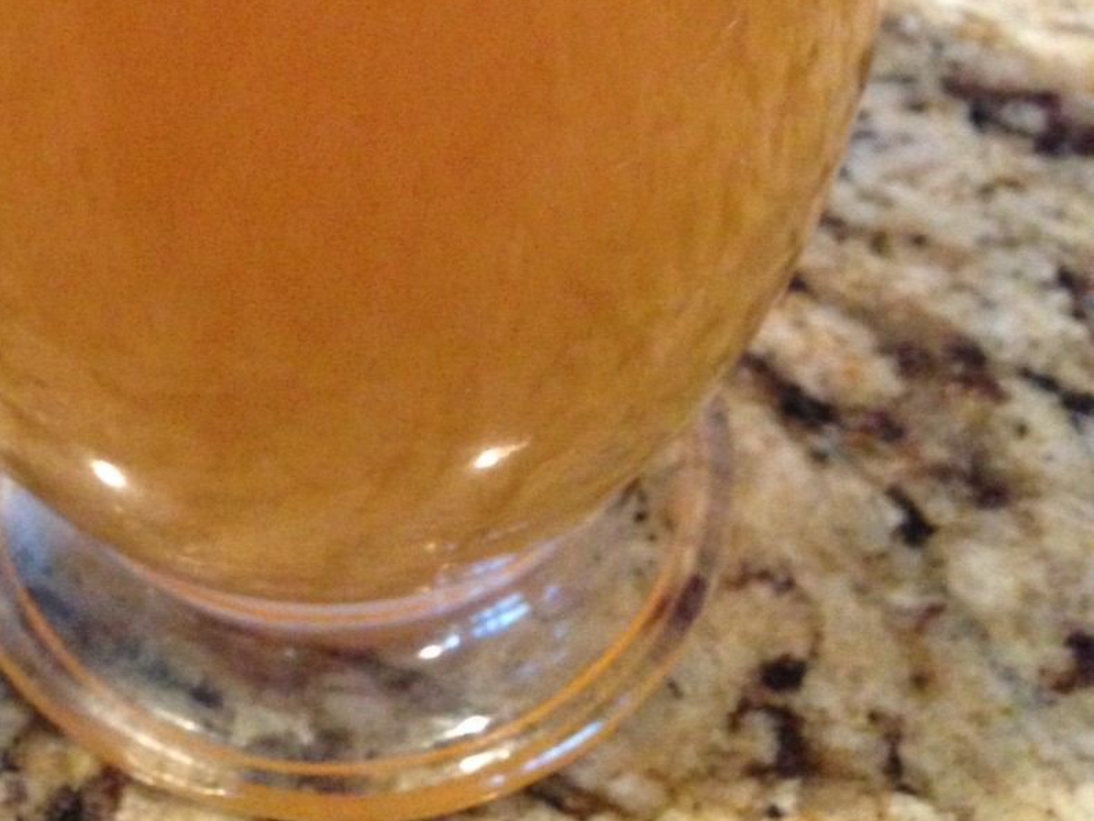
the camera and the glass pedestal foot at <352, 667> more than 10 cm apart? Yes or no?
Yes.

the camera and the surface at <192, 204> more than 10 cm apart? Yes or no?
Yes.

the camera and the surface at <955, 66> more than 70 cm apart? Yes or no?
No.

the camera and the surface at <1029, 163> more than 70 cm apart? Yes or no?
No.

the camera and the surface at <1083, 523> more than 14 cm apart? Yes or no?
Yes.

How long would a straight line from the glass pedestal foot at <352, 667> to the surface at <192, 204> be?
~7.5 cm.

